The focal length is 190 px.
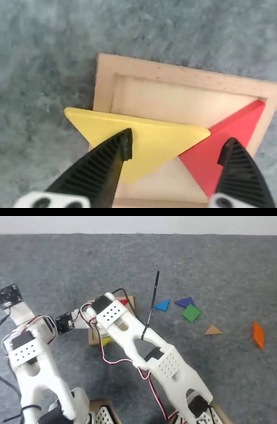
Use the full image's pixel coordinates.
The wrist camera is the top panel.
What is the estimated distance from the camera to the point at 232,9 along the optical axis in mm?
115

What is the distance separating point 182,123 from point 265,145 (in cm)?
7.8

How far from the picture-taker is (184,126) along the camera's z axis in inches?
5.18

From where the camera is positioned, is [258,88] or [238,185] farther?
[258,88]

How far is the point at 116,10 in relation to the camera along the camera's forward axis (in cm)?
10.7

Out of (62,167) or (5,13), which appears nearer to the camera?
(5,13)

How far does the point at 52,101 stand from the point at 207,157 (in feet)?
0.38

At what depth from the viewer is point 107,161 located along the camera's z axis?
9.9 cm

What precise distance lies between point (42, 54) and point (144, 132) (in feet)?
0.25

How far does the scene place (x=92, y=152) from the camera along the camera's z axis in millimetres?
99

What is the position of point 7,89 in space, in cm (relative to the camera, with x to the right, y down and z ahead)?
(-8.1, -0.9, 11.6)

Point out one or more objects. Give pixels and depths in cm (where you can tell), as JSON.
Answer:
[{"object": "red triangle", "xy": [221, 143]}, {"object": "tray", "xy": [104, 69], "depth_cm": 11.1}, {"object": "yellow triangle", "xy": [146, 138], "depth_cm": 12.8}]

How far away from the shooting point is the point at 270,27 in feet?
0.40

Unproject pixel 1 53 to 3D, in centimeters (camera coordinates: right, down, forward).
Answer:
(-7.9, -2.8, 10.8)

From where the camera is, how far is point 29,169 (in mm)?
140

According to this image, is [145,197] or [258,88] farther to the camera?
[145,197]

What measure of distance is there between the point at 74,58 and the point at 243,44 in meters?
0.10

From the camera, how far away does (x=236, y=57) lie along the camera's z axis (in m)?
0.13
